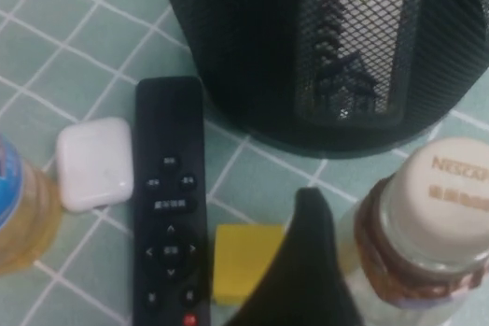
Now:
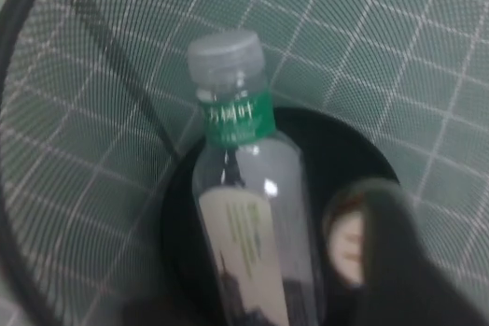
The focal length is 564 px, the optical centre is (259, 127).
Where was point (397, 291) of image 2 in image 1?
on the gripper
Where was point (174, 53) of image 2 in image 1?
out of view
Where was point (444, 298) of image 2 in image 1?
on the gripper
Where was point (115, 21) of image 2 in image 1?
out of view
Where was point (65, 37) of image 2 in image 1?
out of view
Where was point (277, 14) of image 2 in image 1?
out of view
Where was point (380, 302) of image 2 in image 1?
on the gripper
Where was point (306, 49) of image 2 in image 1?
out of view
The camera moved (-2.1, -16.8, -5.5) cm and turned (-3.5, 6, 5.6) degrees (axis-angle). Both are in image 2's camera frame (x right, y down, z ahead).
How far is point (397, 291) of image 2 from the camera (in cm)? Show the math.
In image 1: it moves with the camera, so can't triangulate
Estimated depth ≈ 7.6 cm
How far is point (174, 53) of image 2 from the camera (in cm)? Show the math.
In image 1: out of view, so can't triangulate
Estimated depth ≈ 48.7 cm
